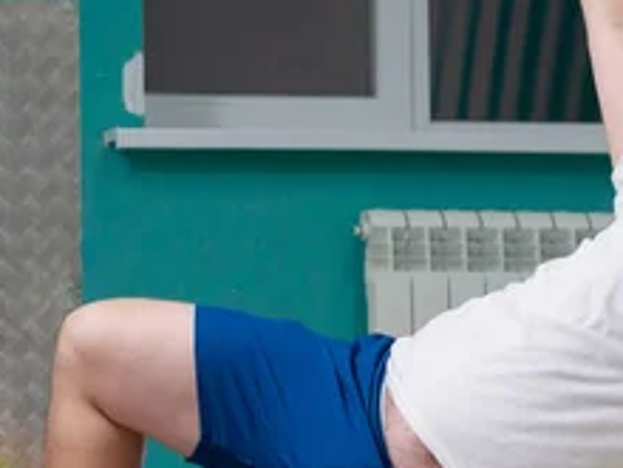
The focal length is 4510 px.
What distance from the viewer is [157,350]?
6.09 m

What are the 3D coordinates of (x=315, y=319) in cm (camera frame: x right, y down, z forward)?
(1, 19, 1005)

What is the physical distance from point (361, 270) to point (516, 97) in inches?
40.0

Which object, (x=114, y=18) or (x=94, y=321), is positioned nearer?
(x=94, y=321)

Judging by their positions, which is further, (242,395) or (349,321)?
(349,321)

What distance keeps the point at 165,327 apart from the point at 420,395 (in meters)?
0.43

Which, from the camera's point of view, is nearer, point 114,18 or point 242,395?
point 242,395

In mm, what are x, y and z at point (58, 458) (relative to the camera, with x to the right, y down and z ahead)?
(-350, 309, 6227)

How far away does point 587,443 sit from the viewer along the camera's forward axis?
579cm

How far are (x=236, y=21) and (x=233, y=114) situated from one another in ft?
0.88

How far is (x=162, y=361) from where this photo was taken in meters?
6.09

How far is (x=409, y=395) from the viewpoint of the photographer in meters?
5.91

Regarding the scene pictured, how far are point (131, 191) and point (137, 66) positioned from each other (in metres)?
0.27

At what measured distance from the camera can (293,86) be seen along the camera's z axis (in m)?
10.7

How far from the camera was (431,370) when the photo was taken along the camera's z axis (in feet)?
19.4

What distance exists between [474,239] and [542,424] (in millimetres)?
4292

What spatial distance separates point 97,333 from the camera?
20.1 ft

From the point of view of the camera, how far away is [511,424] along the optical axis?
5770mm

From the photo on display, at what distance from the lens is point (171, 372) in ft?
20.0

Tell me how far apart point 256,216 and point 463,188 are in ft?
1.76

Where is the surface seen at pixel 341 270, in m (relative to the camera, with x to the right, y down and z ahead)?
(0.07, 0.08, 10.09)
